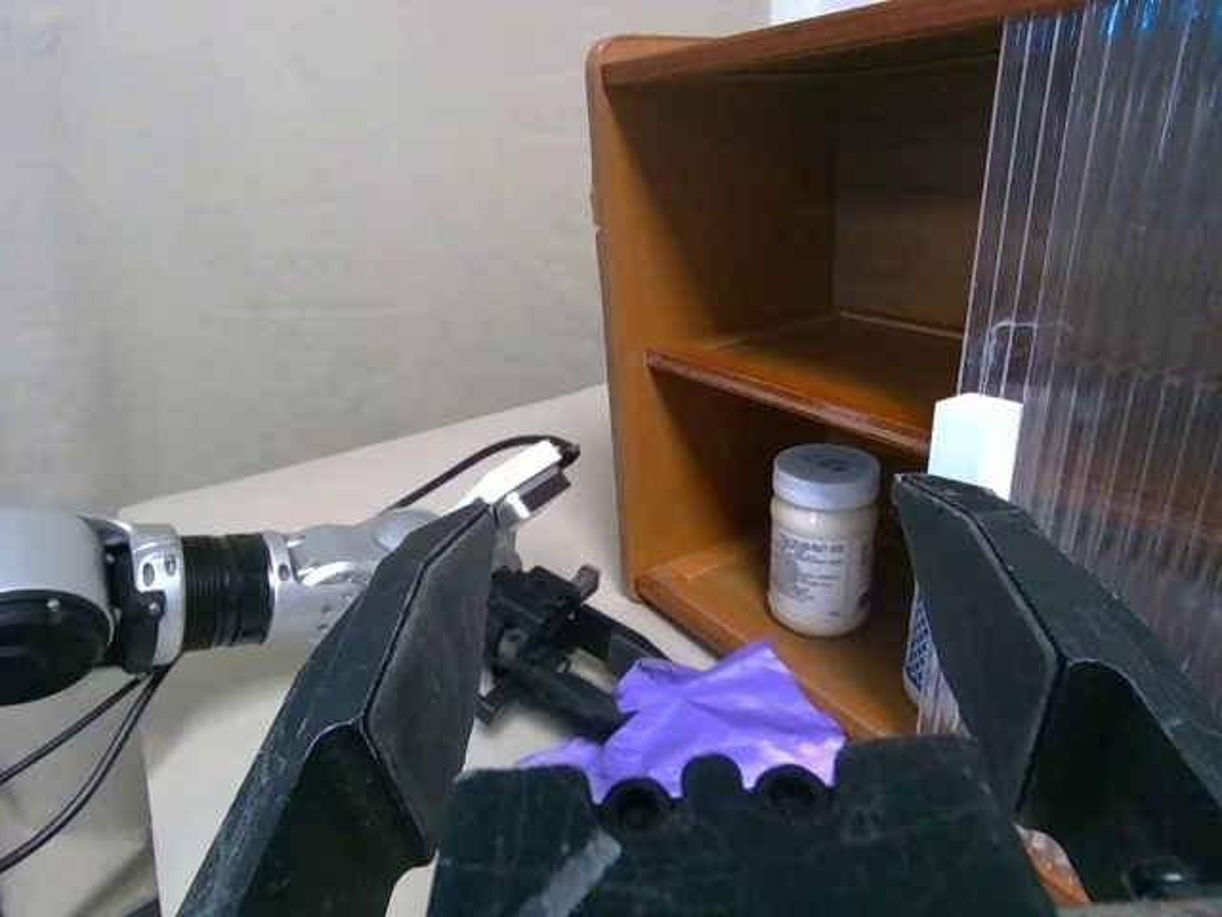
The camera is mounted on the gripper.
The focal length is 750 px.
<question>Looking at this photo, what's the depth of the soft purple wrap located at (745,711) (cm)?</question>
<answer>~28.8 cm.</answer>
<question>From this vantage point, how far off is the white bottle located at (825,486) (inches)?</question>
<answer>~15.5 in.</answer>
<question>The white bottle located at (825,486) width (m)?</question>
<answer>~0.053 m.</answer>
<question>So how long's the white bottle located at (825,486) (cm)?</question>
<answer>~10.7 cm.</answer>
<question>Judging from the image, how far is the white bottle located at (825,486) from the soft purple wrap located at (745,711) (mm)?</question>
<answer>~149 mm.</answer>
